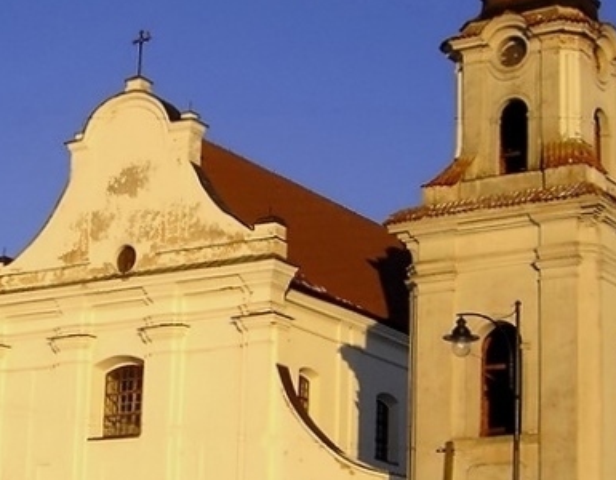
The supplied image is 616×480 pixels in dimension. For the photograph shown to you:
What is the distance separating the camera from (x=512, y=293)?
4093 centimetres

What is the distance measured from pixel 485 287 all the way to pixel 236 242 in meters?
7.56

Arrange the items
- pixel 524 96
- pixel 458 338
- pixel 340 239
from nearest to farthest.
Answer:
1. pixel 458 338
2. pixel 524 96
3. pixel 340 239

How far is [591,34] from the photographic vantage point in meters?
42.2

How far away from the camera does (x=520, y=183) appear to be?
41.5 m

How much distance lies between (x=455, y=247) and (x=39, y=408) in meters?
12.9

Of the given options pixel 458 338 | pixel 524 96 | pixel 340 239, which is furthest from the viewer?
pixel 340 239

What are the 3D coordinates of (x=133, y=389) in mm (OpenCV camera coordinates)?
(-4417, 3787, 47776)

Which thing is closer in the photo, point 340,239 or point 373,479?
point 373,479

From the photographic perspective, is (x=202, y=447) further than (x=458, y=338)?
Yes

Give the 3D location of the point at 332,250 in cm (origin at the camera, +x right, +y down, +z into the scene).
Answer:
(65, 28, 5146)

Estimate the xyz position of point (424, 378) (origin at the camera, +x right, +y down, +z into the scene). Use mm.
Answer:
(2557, 3029, 41418)

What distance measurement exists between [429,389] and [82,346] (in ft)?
35.1

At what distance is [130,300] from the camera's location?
47.5 metres

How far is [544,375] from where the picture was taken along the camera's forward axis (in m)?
39.9

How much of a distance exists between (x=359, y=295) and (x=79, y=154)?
8218mm

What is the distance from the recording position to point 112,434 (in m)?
47.6

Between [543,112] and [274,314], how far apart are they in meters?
8.31

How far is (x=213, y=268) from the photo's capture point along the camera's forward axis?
46.2 metres

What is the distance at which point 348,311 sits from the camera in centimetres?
4831

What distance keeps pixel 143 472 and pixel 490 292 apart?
10.6 metres

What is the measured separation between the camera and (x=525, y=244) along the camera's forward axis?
40980 millimetres

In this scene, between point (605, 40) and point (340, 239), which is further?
point (340, 239)
